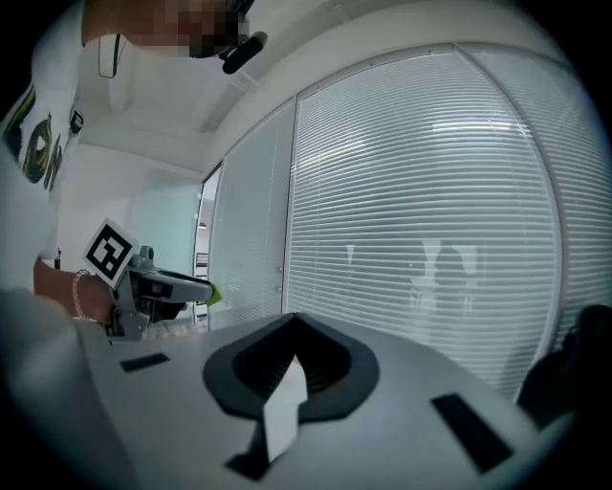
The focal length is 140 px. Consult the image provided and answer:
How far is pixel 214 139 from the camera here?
1985 millimetres

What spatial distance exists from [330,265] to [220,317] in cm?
121.4

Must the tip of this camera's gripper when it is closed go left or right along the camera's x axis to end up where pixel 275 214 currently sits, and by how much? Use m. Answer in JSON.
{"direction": "left", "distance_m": 0.146}

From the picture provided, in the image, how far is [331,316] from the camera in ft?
1.730

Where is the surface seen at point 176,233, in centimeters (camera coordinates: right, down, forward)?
(-194.7, -13.7, 179.1)

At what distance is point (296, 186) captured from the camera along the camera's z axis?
0.705m

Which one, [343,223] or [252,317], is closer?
[343,223]

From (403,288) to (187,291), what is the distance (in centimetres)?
53.2

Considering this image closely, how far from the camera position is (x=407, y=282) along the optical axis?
0.385 meters

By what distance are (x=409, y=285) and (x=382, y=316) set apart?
13.4 centimetres

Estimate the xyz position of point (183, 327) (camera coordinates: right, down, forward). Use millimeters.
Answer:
(-1843, 1297, 1636)

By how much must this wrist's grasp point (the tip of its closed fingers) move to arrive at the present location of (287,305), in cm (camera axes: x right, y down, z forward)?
(-7.2, 25.1, 55.8)

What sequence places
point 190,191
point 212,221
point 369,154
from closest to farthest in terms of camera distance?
point 369,154 < point 212,221 < point 190,191

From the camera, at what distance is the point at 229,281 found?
1.044m

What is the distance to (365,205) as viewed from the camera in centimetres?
49.2

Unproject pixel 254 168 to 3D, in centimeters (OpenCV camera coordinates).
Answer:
(-36.5, -55.4, 98.3)

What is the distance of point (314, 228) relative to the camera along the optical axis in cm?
62.0

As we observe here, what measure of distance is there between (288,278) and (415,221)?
22.34 inches

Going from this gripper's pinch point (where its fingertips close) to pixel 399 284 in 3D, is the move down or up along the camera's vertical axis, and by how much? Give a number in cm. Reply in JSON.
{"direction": "down", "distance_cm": 7.9}

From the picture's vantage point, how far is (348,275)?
0.508m

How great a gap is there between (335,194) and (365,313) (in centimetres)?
46.8

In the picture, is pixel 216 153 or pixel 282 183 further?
pixel 216 153

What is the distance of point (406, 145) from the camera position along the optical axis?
0.402 m

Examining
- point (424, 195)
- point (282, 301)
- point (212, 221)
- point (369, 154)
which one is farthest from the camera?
point (212, 221)

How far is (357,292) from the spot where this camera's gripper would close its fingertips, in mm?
440

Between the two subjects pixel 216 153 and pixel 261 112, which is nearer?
pixel 261 112

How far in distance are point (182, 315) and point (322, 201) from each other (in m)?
2.709
